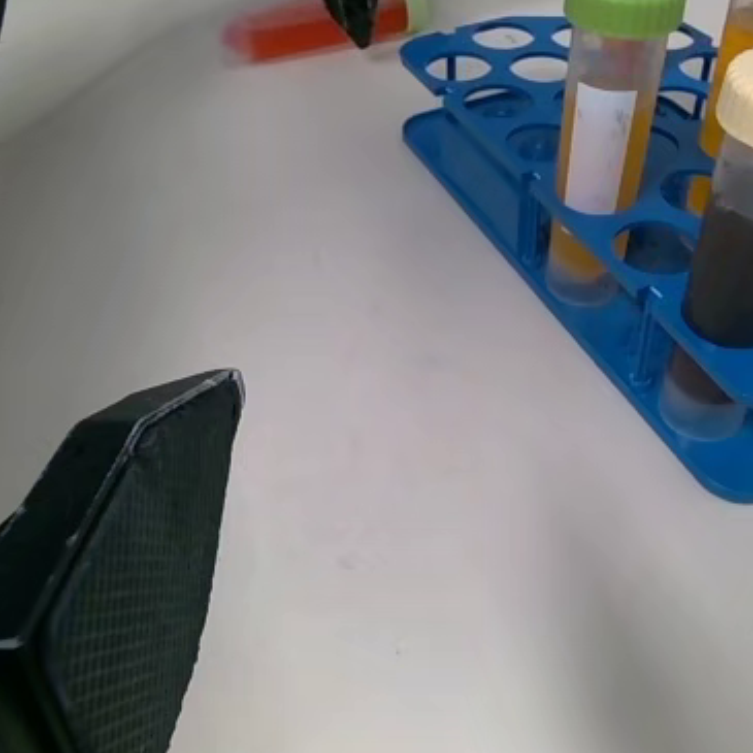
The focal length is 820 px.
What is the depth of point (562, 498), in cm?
24.5
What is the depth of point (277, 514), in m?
0.24
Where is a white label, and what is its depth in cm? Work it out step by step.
Pixel: (601, 126)
Endpoints: (571, 147), (624, 154)
Apparent span = sqrt((624 - 571)**2 + (154 - 147)**2) = 53 px
Actual span ~ 1.7 cm
Distance from the camera = focal length * actual span / apparent span = 820 * 1.7 / 53 = 26.3 cm
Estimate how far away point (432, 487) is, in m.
0.25
